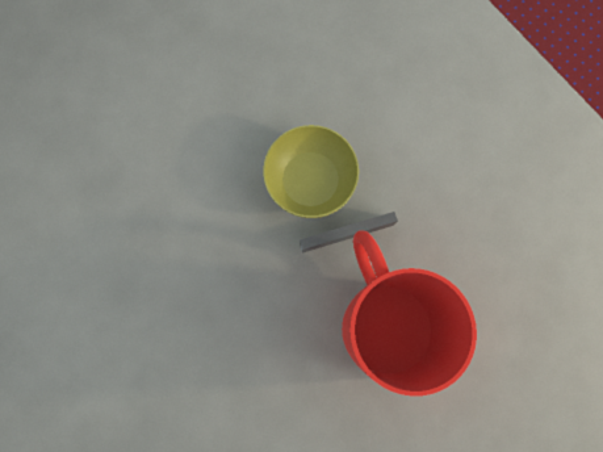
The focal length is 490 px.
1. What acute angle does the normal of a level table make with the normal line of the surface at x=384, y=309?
0 degrees
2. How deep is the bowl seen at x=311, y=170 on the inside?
1 inch
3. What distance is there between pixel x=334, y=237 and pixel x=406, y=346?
4 inches
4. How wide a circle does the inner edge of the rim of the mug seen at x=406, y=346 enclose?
3 inches
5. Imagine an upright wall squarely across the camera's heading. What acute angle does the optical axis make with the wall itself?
12 degrees
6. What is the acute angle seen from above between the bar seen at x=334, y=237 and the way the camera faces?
71 degrees
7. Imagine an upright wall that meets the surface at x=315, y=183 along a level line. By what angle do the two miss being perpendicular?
0 degrees
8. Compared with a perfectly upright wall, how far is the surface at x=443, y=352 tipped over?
2 degrees
